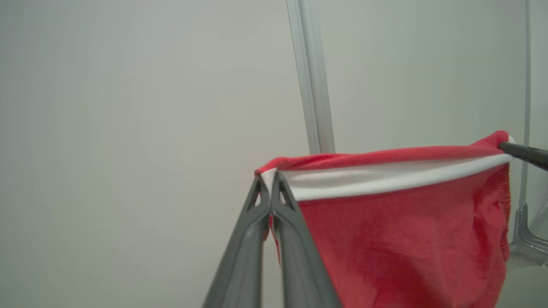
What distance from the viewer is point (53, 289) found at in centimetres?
27.2

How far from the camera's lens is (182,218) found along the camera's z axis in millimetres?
337

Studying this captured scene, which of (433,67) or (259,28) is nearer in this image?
(259,28)

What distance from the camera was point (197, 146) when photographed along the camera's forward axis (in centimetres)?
33.9

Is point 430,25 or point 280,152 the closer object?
point 280,152

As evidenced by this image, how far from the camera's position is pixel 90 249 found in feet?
0.95

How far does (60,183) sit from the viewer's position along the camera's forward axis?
26.9 centimetres

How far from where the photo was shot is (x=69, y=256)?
0.28 meters

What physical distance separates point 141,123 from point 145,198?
0.361ft

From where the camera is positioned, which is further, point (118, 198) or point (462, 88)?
point (462, 88)

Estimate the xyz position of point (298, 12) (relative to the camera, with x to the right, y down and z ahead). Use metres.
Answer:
(0.048, -0.271, 0.406)

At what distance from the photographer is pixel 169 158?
32.4 centimetres

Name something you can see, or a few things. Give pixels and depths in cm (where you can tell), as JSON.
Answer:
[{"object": "grey post", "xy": [314, 85], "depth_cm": 42.9}, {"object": "pale wall", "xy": [128, 128], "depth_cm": 29.8}, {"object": "garment", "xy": [398, 239]}]

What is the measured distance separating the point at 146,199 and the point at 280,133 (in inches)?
9.53

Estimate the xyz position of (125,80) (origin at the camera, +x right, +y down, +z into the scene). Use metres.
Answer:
(-0.210, -0.101, 0.294)

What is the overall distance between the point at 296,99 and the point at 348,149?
16.8 centimetres

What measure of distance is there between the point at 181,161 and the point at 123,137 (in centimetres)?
8.5

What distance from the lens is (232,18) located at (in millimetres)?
349
